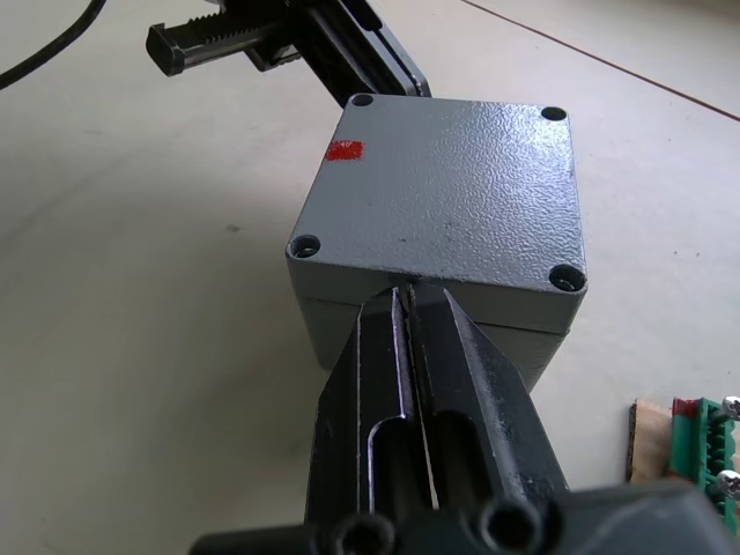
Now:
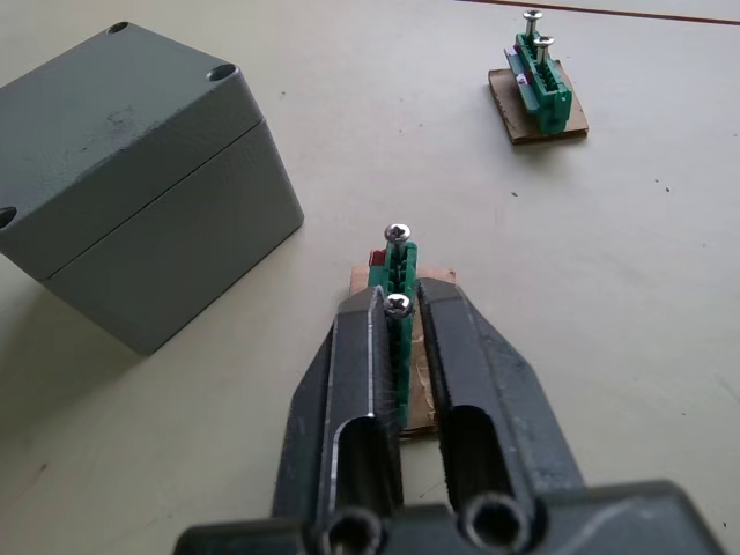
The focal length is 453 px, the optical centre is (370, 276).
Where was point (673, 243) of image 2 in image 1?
out of view
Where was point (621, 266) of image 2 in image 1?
out of view
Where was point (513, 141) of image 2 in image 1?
out of view
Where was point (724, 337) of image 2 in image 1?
out of view
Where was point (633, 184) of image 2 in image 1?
out of view
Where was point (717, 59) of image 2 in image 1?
out of view
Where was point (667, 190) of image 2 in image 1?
out of view
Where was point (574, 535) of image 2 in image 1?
on the gripper
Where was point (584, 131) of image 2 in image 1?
out of view
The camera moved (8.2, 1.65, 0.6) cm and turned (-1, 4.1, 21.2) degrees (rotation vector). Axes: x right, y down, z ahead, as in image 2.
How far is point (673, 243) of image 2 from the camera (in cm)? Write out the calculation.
In image 1: out of view, so can't triangulate
Estimated depth ≈ 12.7 cm
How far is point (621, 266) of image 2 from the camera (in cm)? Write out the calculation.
In image 1: out of view, so can't triangulate
Estimated depth ≈ 12.5 cm
